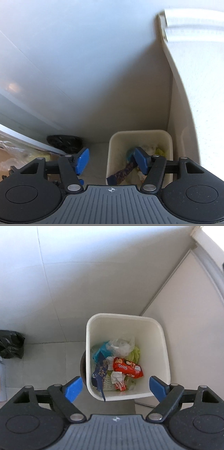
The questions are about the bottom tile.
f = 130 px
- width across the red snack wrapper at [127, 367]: 4.7 cm.
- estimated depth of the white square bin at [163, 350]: 35.4 cm.
